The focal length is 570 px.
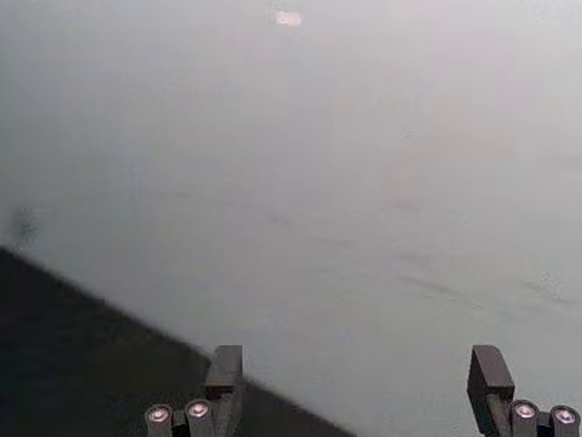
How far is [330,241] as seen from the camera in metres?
0.503

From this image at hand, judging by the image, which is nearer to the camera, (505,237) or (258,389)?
(505,237)

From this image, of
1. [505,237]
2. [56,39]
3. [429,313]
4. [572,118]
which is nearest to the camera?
[572,118]

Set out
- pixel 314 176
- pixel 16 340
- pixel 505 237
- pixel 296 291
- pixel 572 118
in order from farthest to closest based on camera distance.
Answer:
pixel 16 340 → pixel 296 291 → pixel 314 176 → pixel 505 237 → pixel 572 118

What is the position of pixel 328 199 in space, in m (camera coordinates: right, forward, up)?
(0.034, 0.495, 0.017)

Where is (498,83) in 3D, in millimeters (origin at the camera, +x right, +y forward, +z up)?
(145, 382, 95)

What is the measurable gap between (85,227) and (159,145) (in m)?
0.198

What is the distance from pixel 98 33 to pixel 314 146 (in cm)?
33.1

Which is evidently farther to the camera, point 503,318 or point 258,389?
point 258,389

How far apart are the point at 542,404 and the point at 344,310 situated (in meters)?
0.177

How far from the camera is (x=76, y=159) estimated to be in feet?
2.408

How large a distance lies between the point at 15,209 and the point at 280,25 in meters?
0.567

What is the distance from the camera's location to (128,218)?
0.686 metres

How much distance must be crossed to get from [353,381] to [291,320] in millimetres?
82

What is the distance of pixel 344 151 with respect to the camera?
47.4 centimetres

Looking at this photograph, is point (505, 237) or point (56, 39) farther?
point (56, 39)

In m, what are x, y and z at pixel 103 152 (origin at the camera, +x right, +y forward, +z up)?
(-0.224, 0.693, 0.080)

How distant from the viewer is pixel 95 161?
707 millimetres

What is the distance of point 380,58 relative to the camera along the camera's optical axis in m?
0.436

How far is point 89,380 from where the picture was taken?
0.574 meters

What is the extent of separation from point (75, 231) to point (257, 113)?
0.366 m

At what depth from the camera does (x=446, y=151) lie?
0.416 m

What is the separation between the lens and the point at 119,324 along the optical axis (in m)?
0.682
